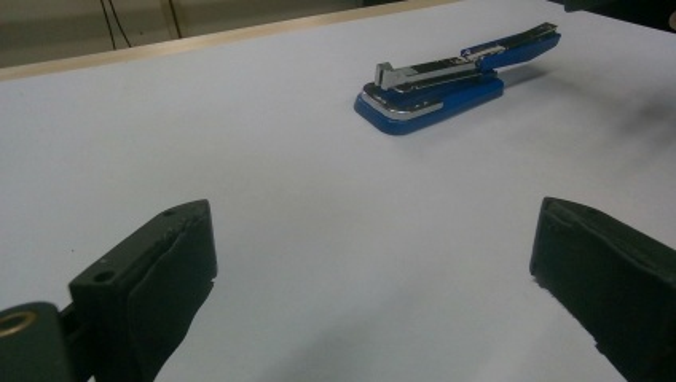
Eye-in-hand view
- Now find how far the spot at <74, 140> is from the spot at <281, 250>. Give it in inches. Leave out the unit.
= 7.0
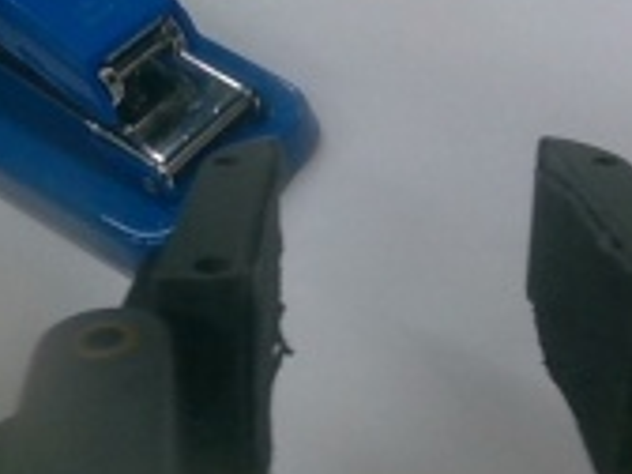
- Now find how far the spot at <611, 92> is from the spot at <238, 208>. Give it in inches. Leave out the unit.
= 4.4
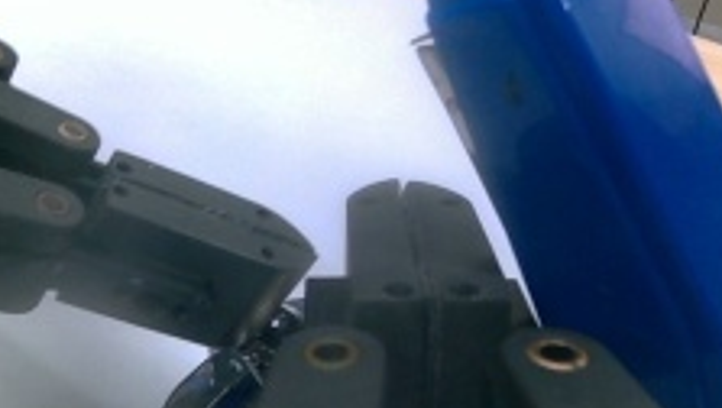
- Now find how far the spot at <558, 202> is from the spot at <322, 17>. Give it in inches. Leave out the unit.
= 9.4
